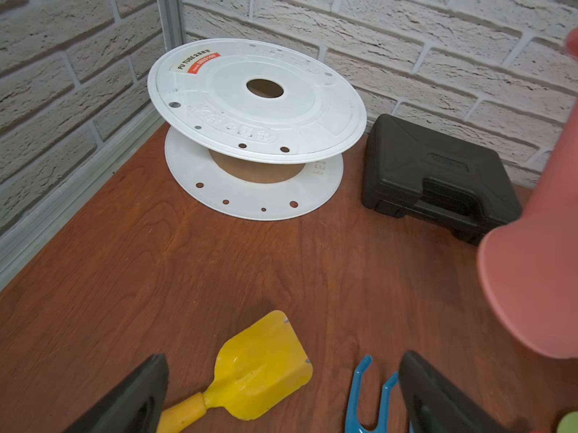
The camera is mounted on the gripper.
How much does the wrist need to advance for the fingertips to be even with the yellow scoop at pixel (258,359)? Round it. 9 centimetres
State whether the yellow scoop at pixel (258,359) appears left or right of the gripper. Left
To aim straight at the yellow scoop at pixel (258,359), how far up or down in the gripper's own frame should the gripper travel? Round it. 13 centimetres down
